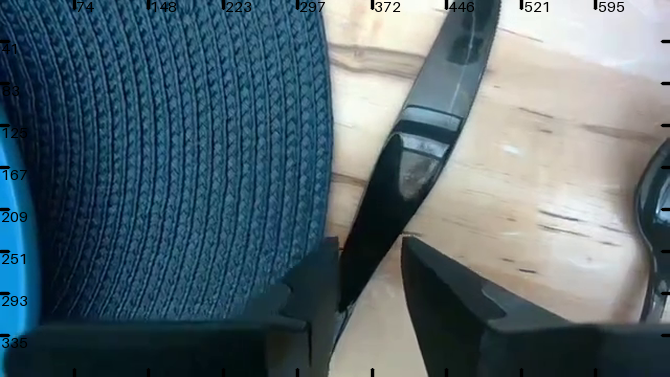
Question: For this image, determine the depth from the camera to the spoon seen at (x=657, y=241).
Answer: 4.1 inches

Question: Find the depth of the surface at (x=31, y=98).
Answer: 4.6 inches

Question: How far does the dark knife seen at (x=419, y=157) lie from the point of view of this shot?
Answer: 4.4 inches

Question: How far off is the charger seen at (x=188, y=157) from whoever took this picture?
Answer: 4.6 inches

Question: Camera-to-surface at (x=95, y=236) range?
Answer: 4.7 inches

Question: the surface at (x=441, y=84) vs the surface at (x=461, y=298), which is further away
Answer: The surface at (x=441, y=84)

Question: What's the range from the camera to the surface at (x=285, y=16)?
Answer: 4.3 inches

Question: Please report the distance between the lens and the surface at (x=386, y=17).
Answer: 4.3 inches

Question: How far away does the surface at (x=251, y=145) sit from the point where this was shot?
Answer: 4.5 inches

